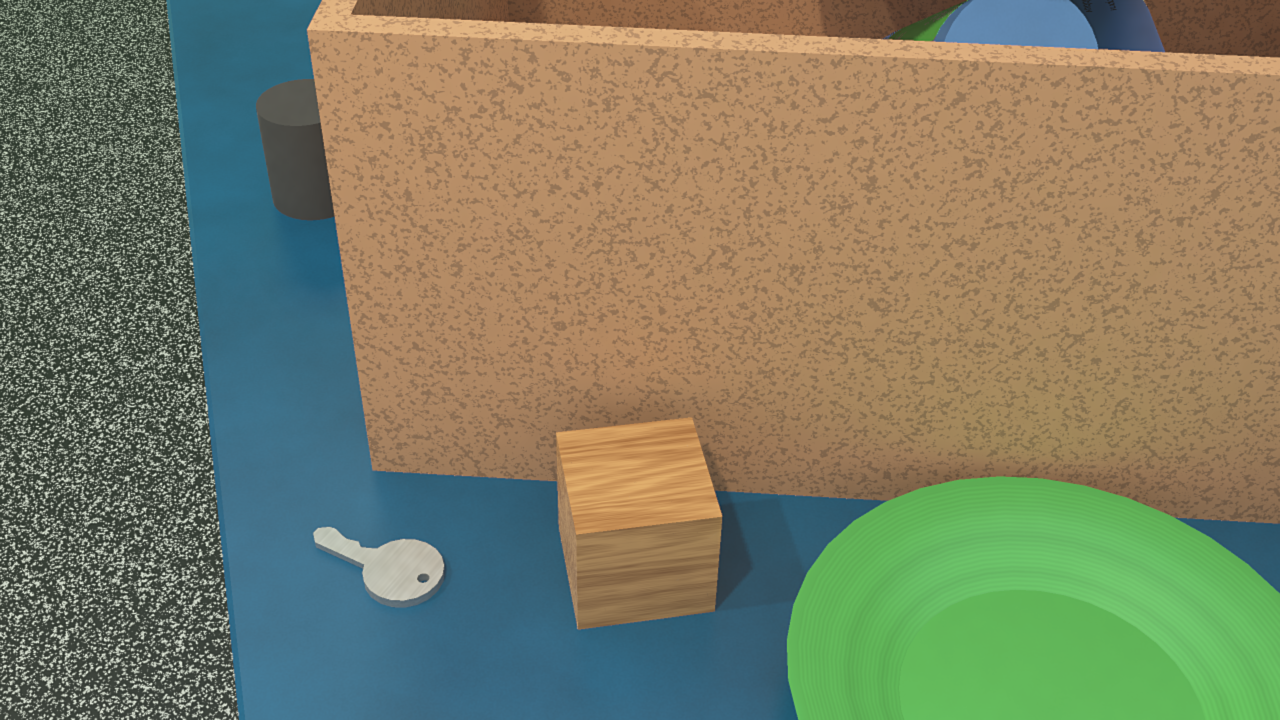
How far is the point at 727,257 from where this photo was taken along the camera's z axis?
0.43 meters

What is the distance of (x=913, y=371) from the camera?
0.45m

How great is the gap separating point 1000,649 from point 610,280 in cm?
16.6

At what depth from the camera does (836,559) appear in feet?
1.47

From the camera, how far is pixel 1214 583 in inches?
17.56

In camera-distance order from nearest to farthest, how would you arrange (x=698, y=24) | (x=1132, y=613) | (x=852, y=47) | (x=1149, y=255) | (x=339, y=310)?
(x=852, y=47), (x=1149, y=255), (x=1132, y=613), (x=339, y=310), (x=698, y=24)

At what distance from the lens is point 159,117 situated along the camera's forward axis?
79.45 inches

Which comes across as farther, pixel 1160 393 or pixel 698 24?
pixel 698 24

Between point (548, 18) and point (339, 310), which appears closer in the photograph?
point (339, 310)

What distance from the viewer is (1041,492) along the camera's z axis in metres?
0.47

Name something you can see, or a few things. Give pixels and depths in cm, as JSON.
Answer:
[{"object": "cylinder", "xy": [295, 150], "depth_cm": 59.1}, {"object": "block", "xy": [637, 522], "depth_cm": 42.3}]

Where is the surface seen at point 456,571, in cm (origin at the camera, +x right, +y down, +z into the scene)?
(-6.0, 6.9, 46.5)

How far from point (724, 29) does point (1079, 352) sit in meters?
0.32

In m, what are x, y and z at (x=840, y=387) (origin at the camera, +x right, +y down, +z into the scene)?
(0.065, 0.009, 0.461)

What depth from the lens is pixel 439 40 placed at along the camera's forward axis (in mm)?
389

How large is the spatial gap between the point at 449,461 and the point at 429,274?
0.08 meters

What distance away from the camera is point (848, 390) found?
1.513ft

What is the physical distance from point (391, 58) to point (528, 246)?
0.07m
